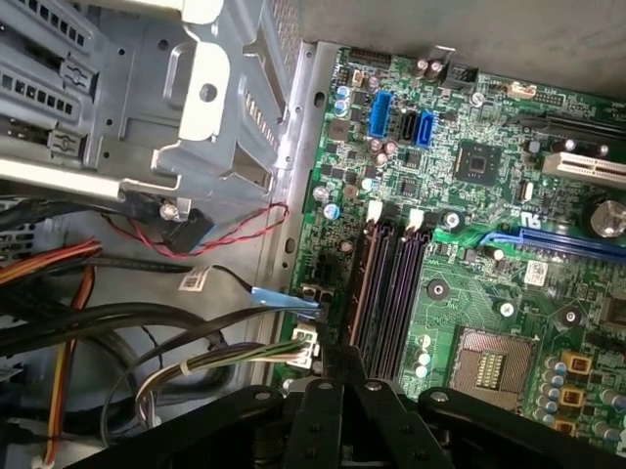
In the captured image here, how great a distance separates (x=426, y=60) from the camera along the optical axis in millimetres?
200

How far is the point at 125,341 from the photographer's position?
0.708 ft

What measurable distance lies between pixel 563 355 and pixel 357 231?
0.133m

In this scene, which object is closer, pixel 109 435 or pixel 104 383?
pixel 109 435

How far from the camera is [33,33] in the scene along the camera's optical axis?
6.67 inches

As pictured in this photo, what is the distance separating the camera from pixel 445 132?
20.7 centimetres

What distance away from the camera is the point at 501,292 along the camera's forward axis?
0.211 metres

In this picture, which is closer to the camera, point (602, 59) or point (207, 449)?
point (207, 449)

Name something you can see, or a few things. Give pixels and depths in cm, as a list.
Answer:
- CPU socket (486, 364): 21.3 cm

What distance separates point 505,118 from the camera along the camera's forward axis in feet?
0.675

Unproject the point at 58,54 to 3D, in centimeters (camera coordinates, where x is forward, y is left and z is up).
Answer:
(18.6, 12.4, 9.0)

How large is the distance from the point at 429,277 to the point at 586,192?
3.80 inches

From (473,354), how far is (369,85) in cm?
15.4

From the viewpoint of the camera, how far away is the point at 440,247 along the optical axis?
0.209m

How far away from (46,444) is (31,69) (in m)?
0.168

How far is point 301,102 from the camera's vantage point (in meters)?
0.218

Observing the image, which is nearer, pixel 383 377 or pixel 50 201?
pixel 50 201

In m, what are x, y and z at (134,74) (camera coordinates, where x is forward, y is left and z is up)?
(0.222, 0.104, 0.095)
